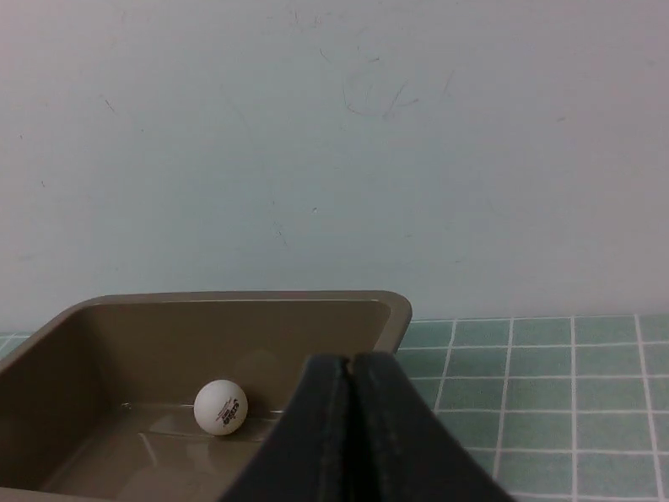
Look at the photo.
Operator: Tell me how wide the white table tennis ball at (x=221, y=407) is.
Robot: about 1.6 inches
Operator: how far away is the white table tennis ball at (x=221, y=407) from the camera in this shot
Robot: about 22.4 inches
